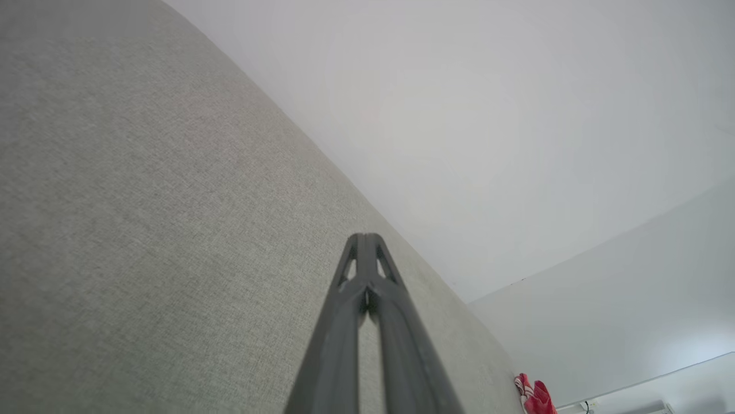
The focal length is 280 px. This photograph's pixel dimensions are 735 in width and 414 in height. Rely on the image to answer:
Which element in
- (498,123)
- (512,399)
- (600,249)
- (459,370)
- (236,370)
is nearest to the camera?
(236,370)

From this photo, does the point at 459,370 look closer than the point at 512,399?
Yes

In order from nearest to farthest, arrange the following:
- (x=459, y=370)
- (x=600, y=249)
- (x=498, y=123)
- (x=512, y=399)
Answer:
(x=459, y=370), (x=512, y=399), (x=498, y=123), (x=600, y=249)

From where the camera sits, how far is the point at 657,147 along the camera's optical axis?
0.593 metres

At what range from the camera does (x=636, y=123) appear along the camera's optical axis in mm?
558

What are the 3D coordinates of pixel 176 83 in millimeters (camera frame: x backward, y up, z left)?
(-262, 110, 181)

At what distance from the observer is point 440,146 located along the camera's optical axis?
0.614m

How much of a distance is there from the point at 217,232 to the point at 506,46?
55.0cm

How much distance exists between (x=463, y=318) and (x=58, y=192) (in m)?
0.501

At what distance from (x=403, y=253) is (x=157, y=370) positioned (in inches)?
12.55

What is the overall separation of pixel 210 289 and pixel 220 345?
0.112 feet

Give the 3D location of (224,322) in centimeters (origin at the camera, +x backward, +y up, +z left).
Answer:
(-17.2, -7.7, 8.8)

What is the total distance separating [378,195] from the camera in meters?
0.681

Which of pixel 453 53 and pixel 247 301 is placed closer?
pixel 247 301

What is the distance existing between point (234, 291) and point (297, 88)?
46.1 centimetres

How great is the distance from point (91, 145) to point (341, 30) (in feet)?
1.465

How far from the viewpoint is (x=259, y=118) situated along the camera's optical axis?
343 millimetres

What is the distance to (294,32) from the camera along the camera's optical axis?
50.2 centimetres

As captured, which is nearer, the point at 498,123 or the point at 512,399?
the point at 512,399

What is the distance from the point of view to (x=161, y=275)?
160 millimetres

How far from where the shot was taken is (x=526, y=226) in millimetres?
723

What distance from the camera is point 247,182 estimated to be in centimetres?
25.3

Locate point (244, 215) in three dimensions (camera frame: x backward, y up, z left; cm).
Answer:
(-22.9, -1.4, 9.9)
